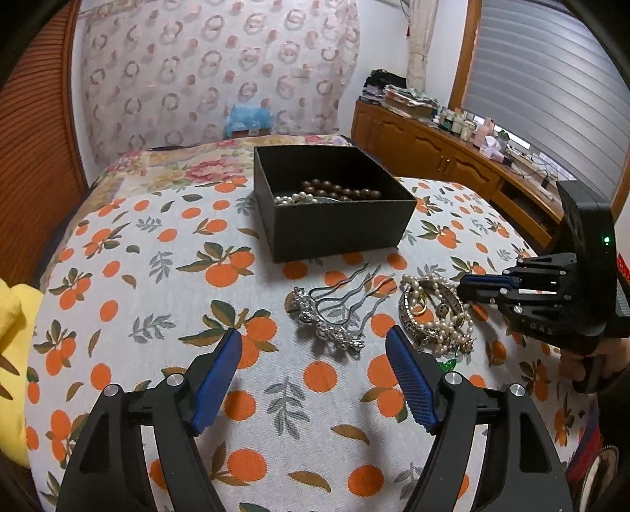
1. Please identify which of the spot at pixel (258, 117) and the rhinestone hair comb at (335, 315) is nearest the camera.
[A] the rhinestone hair comb at (335, 315) [B] the spot at pixel (258, 117)
[A] the rhinestone hair comb at (335, 315)
2. How far off is the spot at pixel (403, 128) from whoever took this picture?
[A] 1019.7 centimeters [B] 537.4 centimeters [C] 283.2 centimeters [D] 149.2 centimeters
[D] 149.2 centimeters
3. What is the distance between the camera and the spot at pixel (274, 406)?
[A] 24.6 centimeters [B] 12.4 centimeters
[B] 12.4 centimeters
4. camera distance: the spot at pixel (438, 117) less than the spot at pixel (301, 312)?
[A] Yes [B] No
[B] No
5. Say the depth of the spot at pixel (348, 447).
[A] 11.1 centimeters [B] 67.3 centimeters [C] 20.2 centimeters [D] 36.9 centimeters
[A] 11.1 centimeters
